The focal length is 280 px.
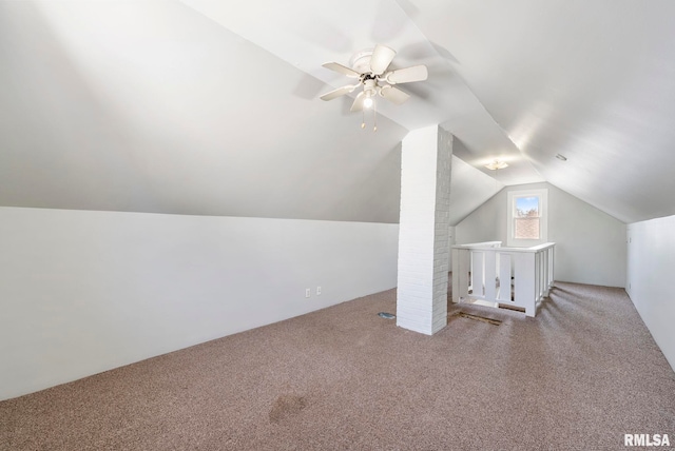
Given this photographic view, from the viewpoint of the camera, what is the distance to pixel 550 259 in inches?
222

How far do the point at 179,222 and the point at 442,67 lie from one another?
2.84 meters

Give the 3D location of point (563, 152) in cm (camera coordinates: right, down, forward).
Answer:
(241, -78, 296)

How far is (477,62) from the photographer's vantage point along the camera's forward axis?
1762mm

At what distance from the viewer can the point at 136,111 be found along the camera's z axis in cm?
195

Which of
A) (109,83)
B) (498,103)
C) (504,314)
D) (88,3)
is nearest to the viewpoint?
(88,3)

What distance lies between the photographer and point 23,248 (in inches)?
82.7

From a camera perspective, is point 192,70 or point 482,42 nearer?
point 482,42

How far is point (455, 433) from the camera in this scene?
175cm

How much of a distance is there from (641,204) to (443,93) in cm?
259

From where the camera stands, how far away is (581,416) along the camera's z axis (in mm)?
1896

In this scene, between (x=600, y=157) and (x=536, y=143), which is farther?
(x=536, y=143)

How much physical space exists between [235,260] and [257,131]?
62.7 inches

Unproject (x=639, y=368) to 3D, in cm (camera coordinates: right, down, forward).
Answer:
(278, 131, 255)

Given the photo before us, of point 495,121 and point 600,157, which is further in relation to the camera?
point 495,121

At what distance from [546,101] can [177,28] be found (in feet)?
7.82

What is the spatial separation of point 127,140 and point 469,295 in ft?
16.1

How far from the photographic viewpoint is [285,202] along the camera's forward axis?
3.56 meters

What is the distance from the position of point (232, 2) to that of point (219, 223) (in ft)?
7.16

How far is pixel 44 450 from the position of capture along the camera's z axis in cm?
162

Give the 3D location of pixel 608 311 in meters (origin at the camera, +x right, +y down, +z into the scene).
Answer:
(4.19, 1.33, 4.31)

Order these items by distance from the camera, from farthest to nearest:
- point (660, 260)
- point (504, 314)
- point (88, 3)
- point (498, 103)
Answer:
point (504, 314) > point (660, 260) > point (498, 103) > point (88, 3)

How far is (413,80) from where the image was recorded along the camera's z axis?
191 centimetres
